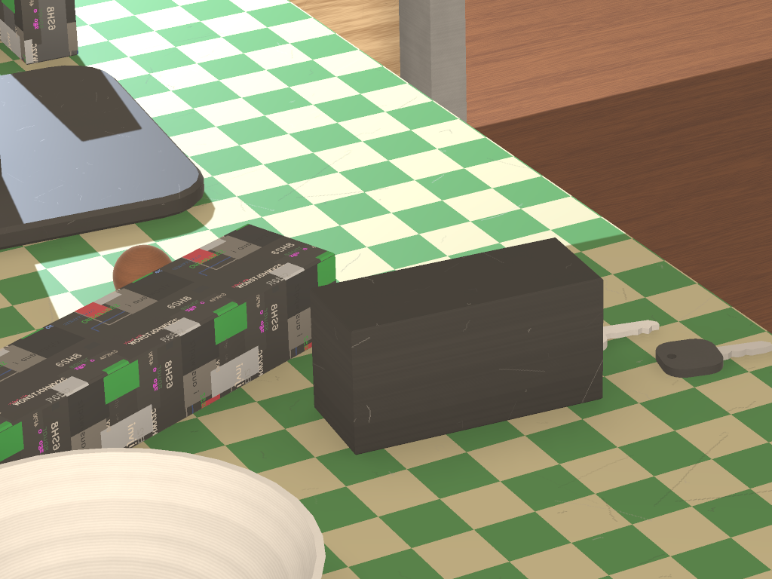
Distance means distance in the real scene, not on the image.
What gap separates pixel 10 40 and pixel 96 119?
0.400 ft

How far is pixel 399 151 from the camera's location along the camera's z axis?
1.399 m

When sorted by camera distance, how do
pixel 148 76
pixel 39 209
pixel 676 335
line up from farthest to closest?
pixel 148 76 > pixel 39 209 > pixel 676 335

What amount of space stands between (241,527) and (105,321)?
0.142 m

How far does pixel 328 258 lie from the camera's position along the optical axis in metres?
1.218

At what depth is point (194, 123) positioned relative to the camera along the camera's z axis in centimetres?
143.3

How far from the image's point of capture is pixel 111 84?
1453 millimetres

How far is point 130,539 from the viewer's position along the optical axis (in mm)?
1074

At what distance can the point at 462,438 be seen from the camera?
45.54 inches

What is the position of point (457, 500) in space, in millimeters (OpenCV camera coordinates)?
(26, 76, 1116)

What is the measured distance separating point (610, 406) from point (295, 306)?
0.431 feet

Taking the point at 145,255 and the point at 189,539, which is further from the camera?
the point at 145,255

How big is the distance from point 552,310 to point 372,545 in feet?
0.412

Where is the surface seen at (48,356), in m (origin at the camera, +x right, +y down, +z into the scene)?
(-0.125, 0.025, 1.145)

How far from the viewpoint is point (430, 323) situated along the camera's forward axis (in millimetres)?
1136

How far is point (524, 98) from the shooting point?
11.783 ft

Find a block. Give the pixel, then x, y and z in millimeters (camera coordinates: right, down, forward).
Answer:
[457, 344], at (26, 21, 1144)

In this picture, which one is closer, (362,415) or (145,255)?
(362,415)
